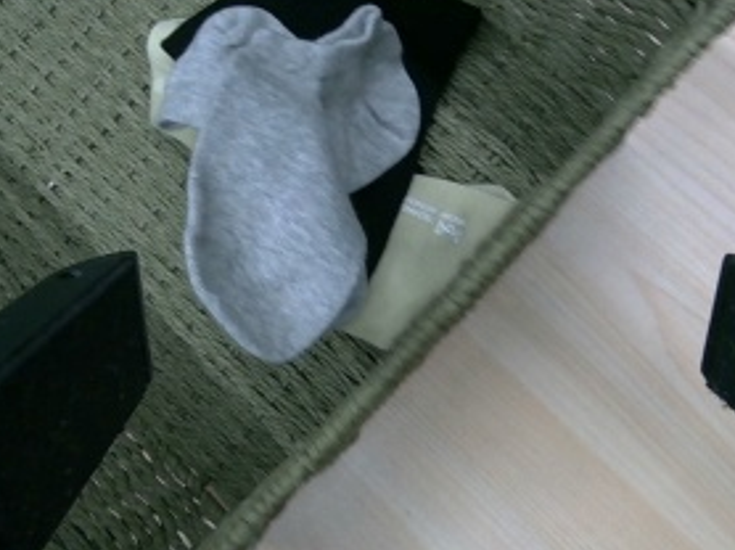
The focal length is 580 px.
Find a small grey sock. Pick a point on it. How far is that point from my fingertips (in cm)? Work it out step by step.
Where the fingertips would meet: at (419, 268), depth ≈ 11.2 cm
Small grey sock: at (300, 107), depth ≈ 20.8 cm
Forward = object depth - fingertip depth = 20.8 - 11.2 = 9.6 cm
Right of the fingertips ≈ -3.6 cm
Down from the fingertips ≈ -5.3 cm
Total distance = √(forward² + right² + down²) = √(9.6² + (-3.6)² + (-5.3)²) = 11.5 cm
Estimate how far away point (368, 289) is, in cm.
23.9
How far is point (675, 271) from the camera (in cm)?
25.2
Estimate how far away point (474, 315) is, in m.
0.260
